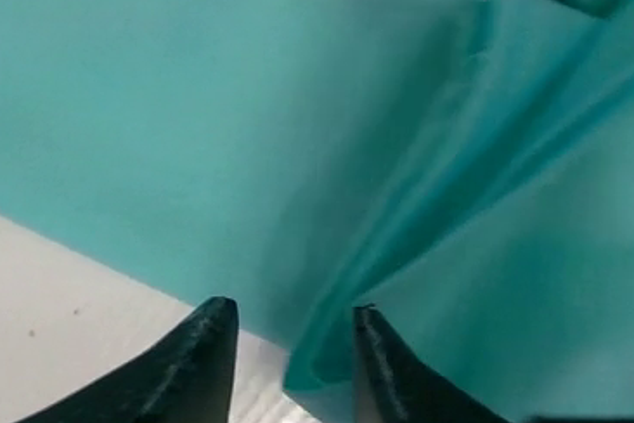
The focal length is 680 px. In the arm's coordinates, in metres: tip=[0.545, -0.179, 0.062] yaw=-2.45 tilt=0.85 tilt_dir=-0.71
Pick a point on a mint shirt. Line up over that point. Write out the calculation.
Mint shirt: pixel (283, 84)
Spot straight below the gripper: (310, 305)
Error right in the picture ≈ -0.009 m
Error up in the picture ≈ 0.057 m
Picture right, in the arm's axes = (cos(yaw), sin(yaw)) = (cos(-2.45), sin(-2.45)) = (-0.770, -0.638)
Picture up, in the arm's axes = (-sin(yaw), cos(yaw)) = (0.638, -0.770)
Move = error right · picture right + error up · picture up = -0.009 · (-0.770, -0.638) + 0.057 · (0.638, -0.770) = (0.043, -0.038) m
New position = tip + move = (0.545, -0.179) + (0.043, -0.038) = (0.588, -0.217) m
Distance to move = √(0.043² + (-0.038)²) = 0.057 m
Lined up before moving (within 0.02 m)? 0.057 ≥ 0.02, so no
